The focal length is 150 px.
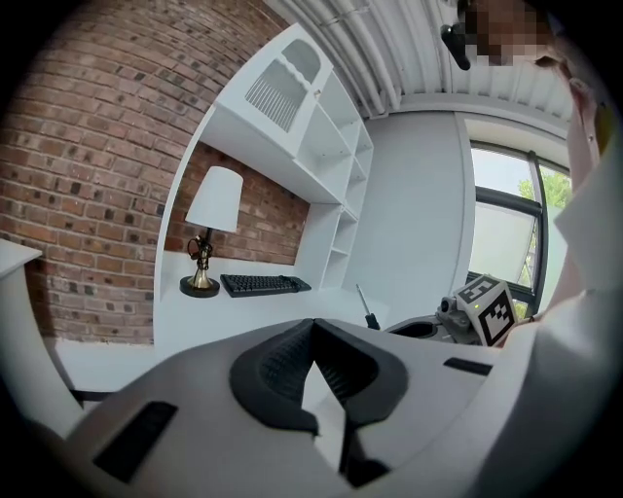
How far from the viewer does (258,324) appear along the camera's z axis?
35.2 cm

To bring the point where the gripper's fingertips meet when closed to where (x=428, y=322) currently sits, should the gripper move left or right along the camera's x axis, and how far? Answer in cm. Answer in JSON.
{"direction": "right", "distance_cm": 17.4}

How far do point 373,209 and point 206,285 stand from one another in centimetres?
124.5

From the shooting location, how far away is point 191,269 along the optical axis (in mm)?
460

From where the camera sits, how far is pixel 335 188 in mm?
802

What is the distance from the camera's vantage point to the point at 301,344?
0.088m

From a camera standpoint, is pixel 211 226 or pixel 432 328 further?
pixel 211 226

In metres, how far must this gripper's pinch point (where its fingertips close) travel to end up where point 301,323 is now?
0.018

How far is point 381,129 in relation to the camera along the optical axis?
123.8 centimetres

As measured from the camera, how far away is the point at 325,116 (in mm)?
535

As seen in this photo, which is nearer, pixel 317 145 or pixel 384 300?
pixel 317 145

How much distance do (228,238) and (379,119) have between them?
194.7 centimetres

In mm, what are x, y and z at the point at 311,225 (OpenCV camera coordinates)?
(6, -143, 890)

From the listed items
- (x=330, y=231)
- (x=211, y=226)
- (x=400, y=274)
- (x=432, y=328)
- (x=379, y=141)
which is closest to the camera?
(x=432, y=328)

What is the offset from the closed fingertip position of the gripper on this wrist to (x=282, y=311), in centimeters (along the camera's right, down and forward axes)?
(-9.9, 15.7, 35.4)

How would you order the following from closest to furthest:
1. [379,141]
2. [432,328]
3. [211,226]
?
[432,328] → [211,226] → [379,141]

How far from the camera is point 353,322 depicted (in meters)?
0.519

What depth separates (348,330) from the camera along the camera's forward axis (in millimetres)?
87

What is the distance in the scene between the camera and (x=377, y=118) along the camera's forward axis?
3.869 ft

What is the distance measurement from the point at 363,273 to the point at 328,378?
3.730 feet

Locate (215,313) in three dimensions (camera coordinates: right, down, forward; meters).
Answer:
(-0.245, 0.170, 0.327)

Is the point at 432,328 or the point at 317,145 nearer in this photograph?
the point at 432,328

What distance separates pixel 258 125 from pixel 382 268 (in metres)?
1.135

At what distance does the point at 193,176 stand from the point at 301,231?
0.705 meters

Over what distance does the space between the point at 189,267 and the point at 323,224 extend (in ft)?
2.241

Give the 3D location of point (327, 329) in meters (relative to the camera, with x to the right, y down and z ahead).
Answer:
(0.012, 0.053, 0.090)

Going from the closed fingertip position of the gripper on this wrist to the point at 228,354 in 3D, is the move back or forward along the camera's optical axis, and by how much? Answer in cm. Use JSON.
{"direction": "back", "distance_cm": 5.4}
